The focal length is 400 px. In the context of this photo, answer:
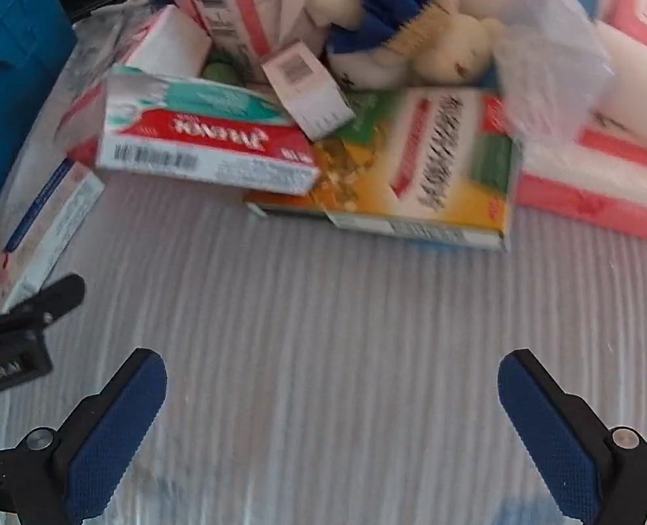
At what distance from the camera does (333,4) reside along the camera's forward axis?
0.565 feet

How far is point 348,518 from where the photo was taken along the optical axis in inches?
6.12

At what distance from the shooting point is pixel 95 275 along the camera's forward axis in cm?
22.6

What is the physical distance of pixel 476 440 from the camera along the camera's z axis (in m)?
0.158

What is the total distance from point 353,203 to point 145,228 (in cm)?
13.2

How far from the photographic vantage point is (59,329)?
0.217 m

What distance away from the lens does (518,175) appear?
0.170 metres

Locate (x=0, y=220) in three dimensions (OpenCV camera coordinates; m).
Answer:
(-0.281, -0.030, 0.266)

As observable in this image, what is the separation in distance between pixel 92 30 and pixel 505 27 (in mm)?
446

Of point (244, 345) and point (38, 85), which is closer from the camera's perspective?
point (244, 345)

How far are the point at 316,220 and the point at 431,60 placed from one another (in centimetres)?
10.4

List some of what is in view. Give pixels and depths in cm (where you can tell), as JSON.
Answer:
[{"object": "toothpaste box", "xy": [202, 140]}, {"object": "yellow box", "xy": [419, 173], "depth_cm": 17.9}, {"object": "plush toy", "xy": [406, 16], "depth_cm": 16.4}]

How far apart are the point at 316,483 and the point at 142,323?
125 mm

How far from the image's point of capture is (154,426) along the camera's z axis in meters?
0.185

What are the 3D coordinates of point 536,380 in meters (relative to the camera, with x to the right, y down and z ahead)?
(0.051, 0.029, 0.085)

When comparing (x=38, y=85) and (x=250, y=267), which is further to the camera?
(x=38, y=85)

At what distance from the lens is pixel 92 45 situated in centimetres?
34.3

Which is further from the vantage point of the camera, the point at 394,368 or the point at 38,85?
the point at 38,85
